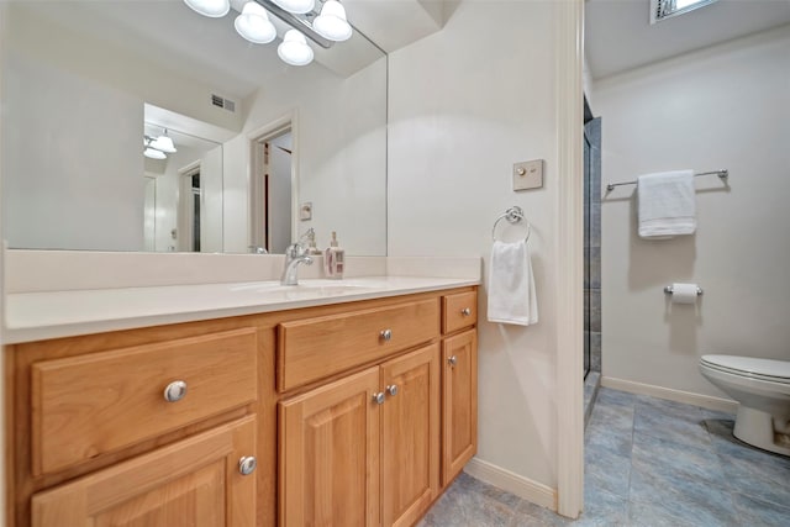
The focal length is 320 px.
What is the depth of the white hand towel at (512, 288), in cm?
122.3
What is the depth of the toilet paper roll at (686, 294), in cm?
202.1
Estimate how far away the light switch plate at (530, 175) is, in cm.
124.4
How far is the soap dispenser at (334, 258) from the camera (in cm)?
139.6
